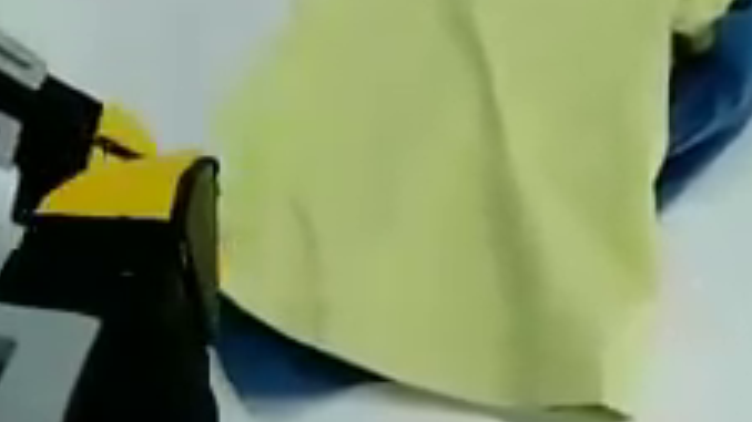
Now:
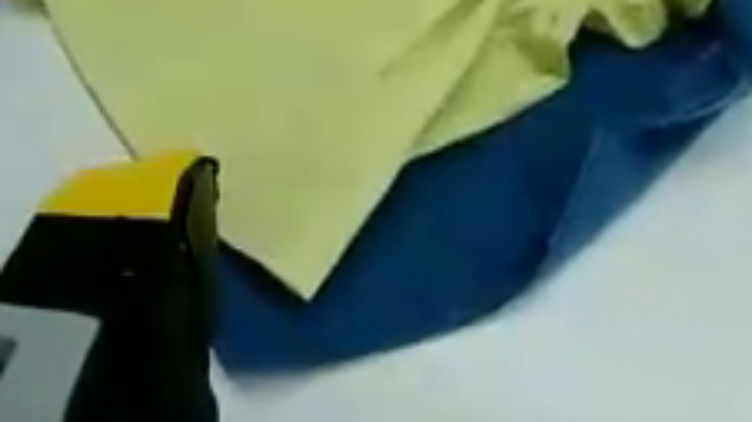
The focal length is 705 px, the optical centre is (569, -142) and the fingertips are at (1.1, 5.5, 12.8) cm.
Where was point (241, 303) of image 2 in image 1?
[253, 336]
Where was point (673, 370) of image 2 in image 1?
[679, 389]
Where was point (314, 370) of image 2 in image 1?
[322, 395]
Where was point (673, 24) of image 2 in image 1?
[679, 61]
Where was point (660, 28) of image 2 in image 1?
[667, 65]
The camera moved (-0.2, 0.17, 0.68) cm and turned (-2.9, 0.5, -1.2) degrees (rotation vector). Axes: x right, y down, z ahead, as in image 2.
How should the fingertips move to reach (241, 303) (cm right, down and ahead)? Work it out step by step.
Match in image 1: (253, 336)
Lens distortion: too large to triangulate
Depth ≈ 17.1 cm
Right of the camera ≈ -10.3 cm
Down from the camera ≈ 14.0 cm
From the fingertips = (right, down, depth) - fingertips = (-10.3, 14.0, 17.1) - (1.1, 5.5, 12.8) = (-11.4, 8.5, 4.3) cm
If I closed now, would that point be between the fingertips? no
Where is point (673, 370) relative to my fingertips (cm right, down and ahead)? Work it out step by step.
Match in image 1: (679, 389)
Lens distortion: too large to triangulate
Depth ≈ 16.3 cm
Right of the camera ≈ 3.0 cm
Down from the camera ≈ 14.8 cm
From the fingertips = (right, down, depth) - fingertips = (3.0, 14.8, 16.3) - (1.1, 5.5, 12.8) = (1.9, 9.3, 3.5) cm
If I closed now, would that point be between the fingertips? no
